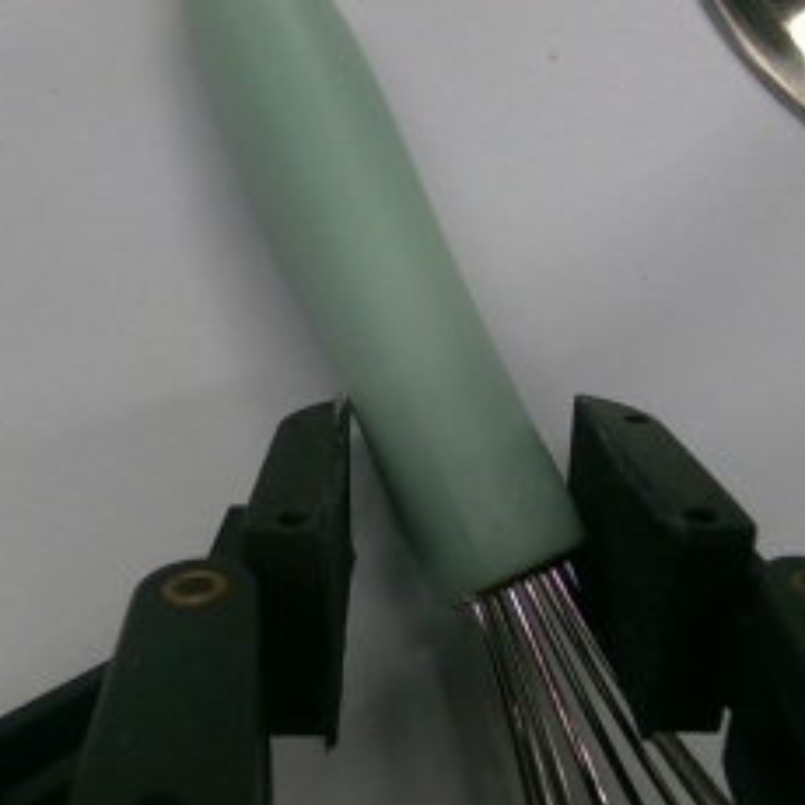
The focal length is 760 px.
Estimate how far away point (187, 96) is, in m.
0.131
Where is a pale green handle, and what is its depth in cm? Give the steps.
Location: (470, 477)
Endpoints: (305, 310), (447, 244)
Apparent size = sqrt((447 - 305)**2 + (310 - 244)**2) = 157 px
Physical size ~ 1.9 cm
Depth = focal length * physical size / apparent size = 760 * 1.9 / 157 = 9.2 cm
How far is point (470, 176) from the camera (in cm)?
13.1
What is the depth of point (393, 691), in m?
0.112
